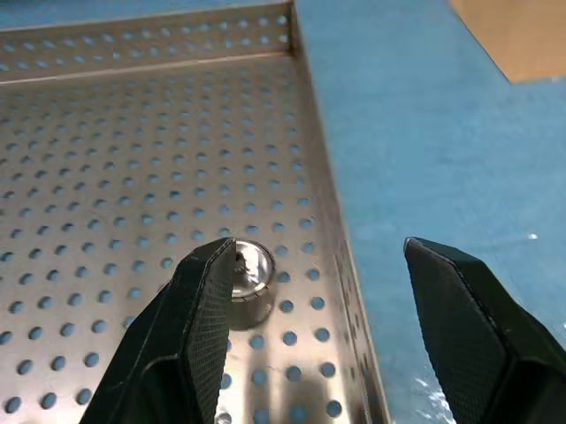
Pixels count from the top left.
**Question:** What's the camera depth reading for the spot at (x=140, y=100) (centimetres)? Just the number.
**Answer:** 24.6

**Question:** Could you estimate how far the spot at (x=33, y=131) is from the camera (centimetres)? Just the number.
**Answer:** 23.4

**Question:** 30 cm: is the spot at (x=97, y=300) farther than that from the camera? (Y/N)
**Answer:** N

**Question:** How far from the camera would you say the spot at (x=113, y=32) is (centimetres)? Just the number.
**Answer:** 23.8

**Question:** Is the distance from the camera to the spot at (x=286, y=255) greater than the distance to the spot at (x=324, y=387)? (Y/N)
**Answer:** Y

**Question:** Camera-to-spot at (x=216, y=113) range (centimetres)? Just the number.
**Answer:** 23.4

